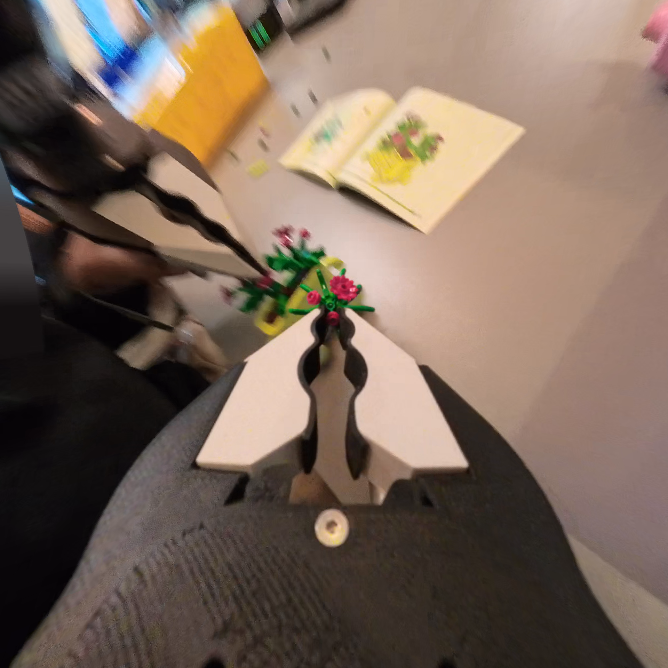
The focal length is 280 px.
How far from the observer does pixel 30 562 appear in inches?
6.65

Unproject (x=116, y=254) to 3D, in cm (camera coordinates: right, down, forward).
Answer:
(-16.6, -6.1, 21.4)

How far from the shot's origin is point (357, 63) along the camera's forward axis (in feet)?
1.246

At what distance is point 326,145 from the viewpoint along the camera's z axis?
0.309 metres

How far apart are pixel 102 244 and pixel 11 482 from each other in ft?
0.551

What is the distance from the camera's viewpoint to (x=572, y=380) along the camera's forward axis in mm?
137

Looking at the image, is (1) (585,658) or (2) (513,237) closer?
(1) (585,658)

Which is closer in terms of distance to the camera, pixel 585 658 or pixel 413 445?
pixel 585 658

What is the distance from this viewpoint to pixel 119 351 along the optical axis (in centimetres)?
34.9

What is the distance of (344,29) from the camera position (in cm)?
44.4

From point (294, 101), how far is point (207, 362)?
0.420 metres

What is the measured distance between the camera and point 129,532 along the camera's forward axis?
5.2cm

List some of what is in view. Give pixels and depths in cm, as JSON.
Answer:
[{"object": "orange box", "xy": [213, 90], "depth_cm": 49.3}, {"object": "planter", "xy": [271, 318], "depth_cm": 20.8}]

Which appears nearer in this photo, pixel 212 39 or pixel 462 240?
pixel 462 240

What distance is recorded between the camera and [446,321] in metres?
0.181

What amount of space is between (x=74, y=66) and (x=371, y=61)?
2.301 meters

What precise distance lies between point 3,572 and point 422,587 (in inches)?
9.98

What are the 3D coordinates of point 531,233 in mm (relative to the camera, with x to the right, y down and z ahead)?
(123, -63, 175)
